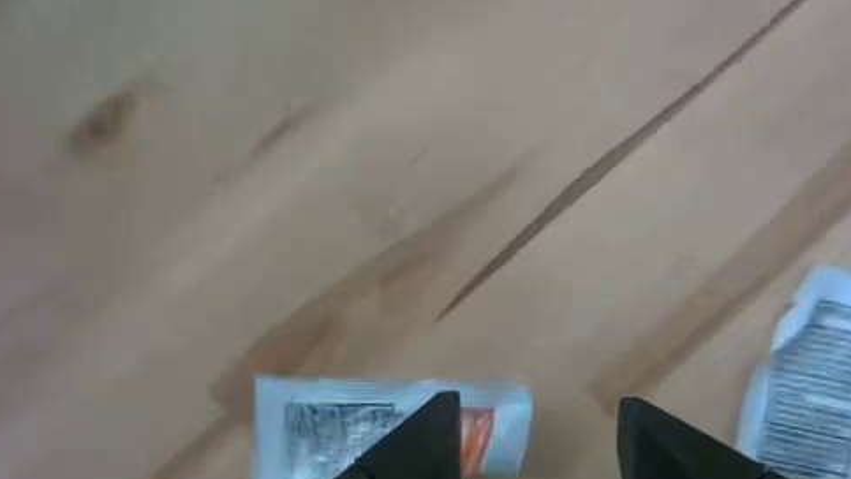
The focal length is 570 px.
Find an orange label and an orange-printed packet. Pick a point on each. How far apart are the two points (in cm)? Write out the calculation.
Orange label: pixel (478, 418), depth: about 12.8 cm
Orange-printed packet: pixel (325, 418), depth: about 12.7 cm
Difference across the image: about 3.4 cm
Depth difference = 12.8 - 12.7 = 0.1 cm
Distance = sqrt(difference across the image^2 + depth difference^2) = sqrt(3.4^2 + 0.1^2) = 3.4 cm
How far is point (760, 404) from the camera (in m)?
0.129
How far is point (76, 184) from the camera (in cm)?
12.8
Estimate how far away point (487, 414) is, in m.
0.128
